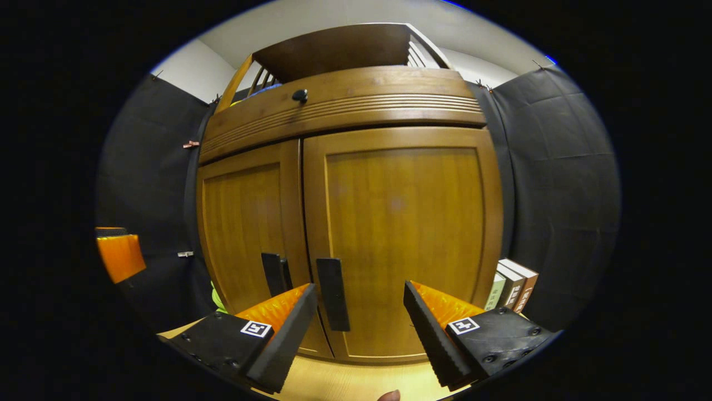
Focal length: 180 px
Comparing the spot at 346,98 with the spot at 206,174, the nearer to the camera is the spot at 346,98.
Going straight from the spot at 353,173 to the spot at 346,98 covers 13.5 cm.
The z-distance from the camera to the spot at 315,225 is 23.5 cm.
